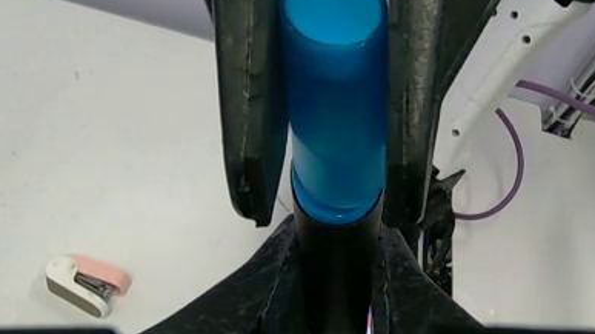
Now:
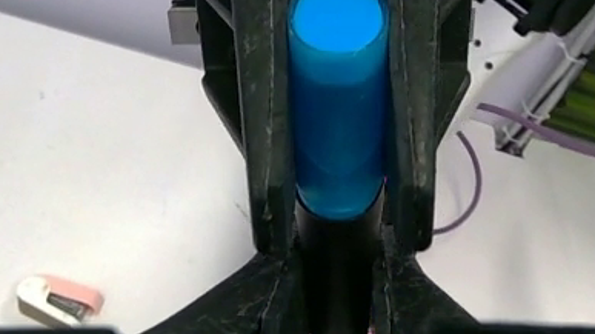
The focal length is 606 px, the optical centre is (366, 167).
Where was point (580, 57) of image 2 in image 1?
out of view
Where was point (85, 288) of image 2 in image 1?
[112, 268]
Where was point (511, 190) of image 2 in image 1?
[556, 173]
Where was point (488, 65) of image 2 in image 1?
[525, 38]
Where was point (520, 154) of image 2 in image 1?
[568, 135]
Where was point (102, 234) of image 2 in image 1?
[131, 215]
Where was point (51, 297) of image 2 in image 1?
[78, 277]
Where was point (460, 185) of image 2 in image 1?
[502, 169]
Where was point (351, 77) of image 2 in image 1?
moved
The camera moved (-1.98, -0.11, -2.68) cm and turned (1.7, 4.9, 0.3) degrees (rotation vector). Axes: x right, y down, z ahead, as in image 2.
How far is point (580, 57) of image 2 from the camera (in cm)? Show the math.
Same point in image 1: out of view, so can't triangulate
Depth by eye ≈ 81.1 cm
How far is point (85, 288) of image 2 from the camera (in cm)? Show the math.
Same point in image 1: (112, 268)
Lens distortion: small
Corrected for the turn = (112, 268) rotated by (-1.7, -4.9, -0.3) degrees = (48, 293)
Parallax in x = 48 - 85 = -37 px
Pixels from centre = 48 - 366 = -318 px
Depth = (focal length × move right - pixels from centre × move ahead) / parallax = (606 × (-1.98) - (-318) × (-2.68)) / (-37) = (-1199.88 - 852.24) / (-37) = -2052.12 / (-37) = 55.5 cm
